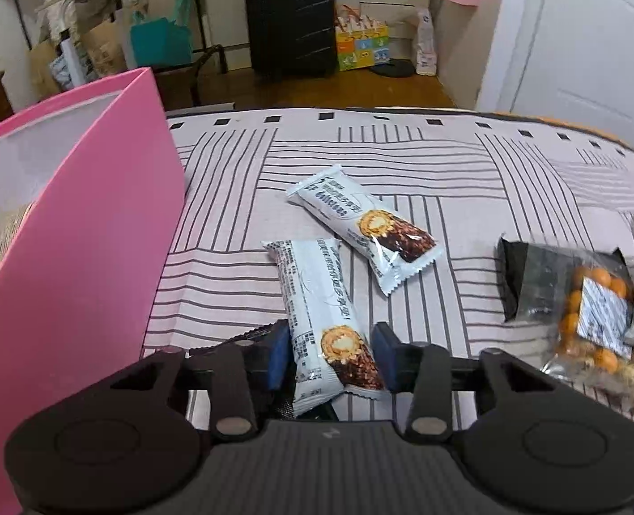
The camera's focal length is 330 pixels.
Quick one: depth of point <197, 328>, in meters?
0.180 meters.
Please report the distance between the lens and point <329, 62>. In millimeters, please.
1270 millimeters.
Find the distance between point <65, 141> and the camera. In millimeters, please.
206 millimeters.
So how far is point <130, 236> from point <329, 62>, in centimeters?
138.9 centimeters.
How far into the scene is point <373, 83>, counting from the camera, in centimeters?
129.1 centimeters.
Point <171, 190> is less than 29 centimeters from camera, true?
Yes.
